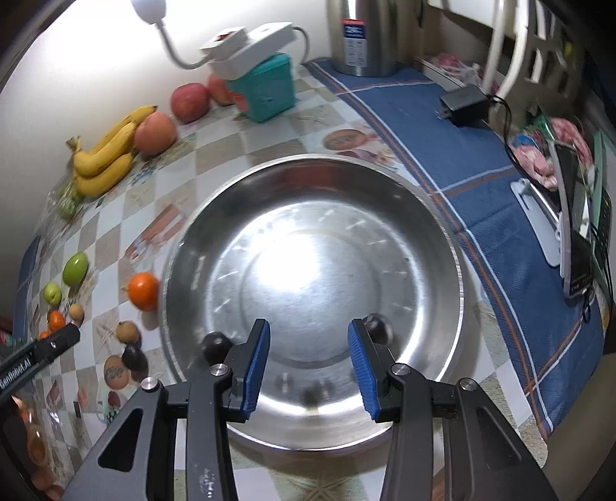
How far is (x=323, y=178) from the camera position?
20.0 centimetres

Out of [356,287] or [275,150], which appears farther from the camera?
[275,150]

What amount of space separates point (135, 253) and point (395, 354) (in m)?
0.287

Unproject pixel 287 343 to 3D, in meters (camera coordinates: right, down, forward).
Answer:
(-0.014, 0.059, 0.170)

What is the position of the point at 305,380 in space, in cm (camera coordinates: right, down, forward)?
(-0.1, 8.5, 15.8)

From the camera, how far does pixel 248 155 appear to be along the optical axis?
25.1 cm

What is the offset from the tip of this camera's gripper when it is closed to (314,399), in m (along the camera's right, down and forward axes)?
(0.004, 0.061, 0.022)

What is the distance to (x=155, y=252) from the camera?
221mm

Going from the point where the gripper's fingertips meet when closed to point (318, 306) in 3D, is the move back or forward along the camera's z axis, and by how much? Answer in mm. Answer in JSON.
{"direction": "forward", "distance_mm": 48}

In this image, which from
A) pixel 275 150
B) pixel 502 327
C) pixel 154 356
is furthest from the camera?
pixel 275 150

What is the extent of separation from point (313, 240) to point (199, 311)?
11.5 centimetres

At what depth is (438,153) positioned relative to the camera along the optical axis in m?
0.220

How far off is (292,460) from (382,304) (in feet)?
0.464

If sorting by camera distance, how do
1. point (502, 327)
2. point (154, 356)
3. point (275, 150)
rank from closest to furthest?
1. point (502, 327)
2. point (154, 356)
3. point (275, 150)

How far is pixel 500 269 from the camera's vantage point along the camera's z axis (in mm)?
163

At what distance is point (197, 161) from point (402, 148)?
0.253 m

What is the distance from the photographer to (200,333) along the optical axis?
0.570ft

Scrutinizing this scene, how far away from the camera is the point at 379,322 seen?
147 millimetres

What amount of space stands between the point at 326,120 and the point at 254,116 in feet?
0.321

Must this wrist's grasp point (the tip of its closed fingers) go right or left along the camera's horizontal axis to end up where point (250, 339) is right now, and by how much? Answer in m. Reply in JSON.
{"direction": "left", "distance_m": 0.026}

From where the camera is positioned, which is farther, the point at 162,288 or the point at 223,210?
the point at 223,210

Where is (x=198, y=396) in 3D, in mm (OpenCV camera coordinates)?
(-35, 42, 61)

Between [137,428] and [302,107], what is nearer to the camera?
[137,428]

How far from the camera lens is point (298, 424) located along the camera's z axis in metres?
0.136

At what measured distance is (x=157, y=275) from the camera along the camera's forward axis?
8.25 inches

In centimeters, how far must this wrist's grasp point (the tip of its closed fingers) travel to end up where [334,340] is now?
4.6

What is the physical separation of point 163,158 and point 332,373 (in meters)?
0.361
